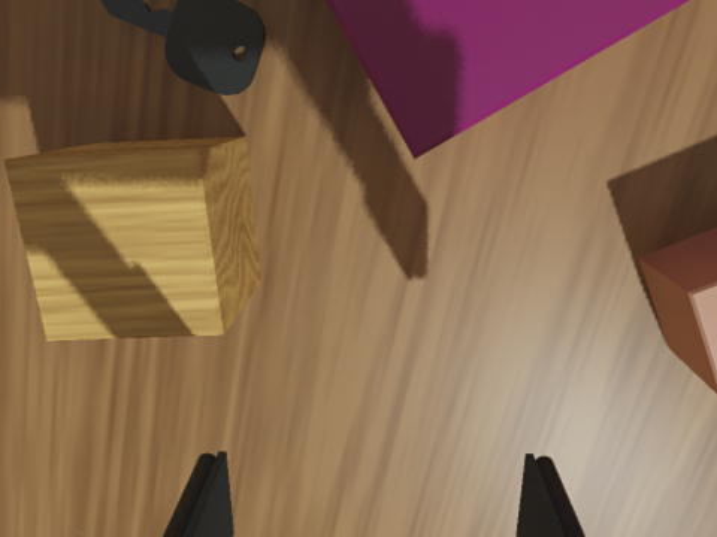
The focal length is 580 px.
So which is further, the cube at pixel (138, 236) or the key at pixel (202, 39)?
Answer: key
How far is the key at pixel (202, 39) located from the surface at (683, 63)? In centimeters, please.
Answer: 12.4
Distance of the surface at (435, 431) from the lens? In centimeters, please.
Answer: 18.3
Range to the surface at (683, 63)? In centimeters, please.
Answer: 14.7
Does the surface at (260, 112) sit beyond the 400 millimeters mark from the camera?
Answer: No.
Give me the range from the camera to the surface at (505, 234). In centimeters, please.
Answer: 16.3
